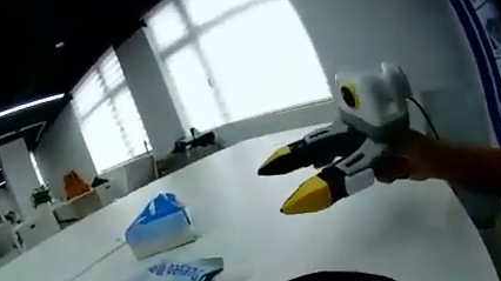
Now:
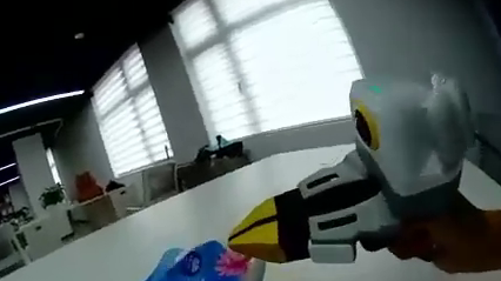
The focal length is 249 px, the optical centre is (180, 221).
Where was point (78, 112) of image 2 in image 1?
[58, 115]
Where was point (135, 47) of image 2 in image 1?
[111, 51]
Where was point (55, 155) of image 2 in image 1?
[38, 158]
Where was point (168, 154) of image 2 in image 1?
[147, 148]
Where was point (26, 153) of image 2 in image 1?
[11, 158]
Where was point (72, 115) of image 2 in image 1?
[53, 119]
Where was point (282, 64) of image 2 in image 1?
[247, 59]
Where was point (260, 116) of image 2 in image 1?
[229, 108]
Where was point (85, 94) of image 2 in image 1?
[65, 97]
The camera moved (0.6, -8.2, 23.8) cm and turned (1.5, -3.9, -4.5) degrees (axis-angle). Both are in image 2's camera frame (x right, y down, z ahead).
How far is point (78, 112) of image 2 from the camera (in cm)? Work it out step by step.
In image 1: (58, 115)
Lens distortion: too large to triangulate
Estimated depth ≈ 447.4 cm
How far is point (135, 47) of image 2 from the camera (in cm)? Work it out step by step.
In image 1: (111, 51)
Lens distortion: too large to triangulate
Estimated depth ≈ 279.5 cm
